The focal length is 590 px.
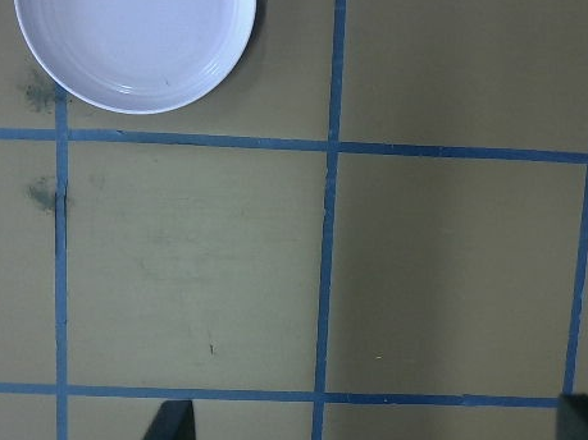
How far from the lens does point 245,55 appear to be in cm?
51.8

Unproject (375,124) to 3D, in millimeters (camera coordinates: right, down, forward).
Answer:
(74, -86, 526)

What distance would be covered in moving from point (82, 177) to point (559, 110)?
0.43 metres

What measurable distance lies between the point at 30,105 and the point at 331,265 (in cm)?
30.2

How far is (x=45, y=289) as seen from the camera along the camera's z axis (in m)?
0.56

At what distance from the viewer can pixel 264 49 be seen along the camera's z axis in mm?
517

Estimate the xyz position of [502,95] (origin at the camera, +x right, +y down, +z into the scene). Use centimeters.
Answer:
(18.8, -11.3, 52.0)

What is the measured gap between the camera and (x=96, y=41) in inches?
20.26

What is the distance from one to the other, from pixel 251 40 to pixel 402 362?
0.33m

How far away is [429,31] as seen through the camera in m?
0.51

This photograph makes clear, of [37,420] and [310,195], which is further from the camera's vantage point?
[37,420]

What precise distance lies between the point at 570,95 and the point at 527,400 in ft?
0.96

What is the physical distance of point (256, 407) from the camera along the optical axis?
57.2cm

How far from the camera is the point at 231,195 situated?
0.54 m

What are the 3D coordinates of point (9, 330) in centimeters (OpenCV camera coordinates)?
(-26.0, 10.1, 56.3)

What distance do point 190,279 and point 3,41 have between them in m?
0.26

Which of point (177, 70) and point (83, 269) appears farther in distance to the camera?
point (83, 269)

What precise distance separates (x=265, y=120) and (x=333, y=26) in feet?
0.34

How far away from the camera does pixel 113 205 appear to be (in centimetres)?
54.2

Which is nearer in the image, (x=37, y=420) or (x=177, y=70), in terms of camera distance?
(x=177, y=70)

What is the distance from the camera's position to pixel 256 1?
1.672ft
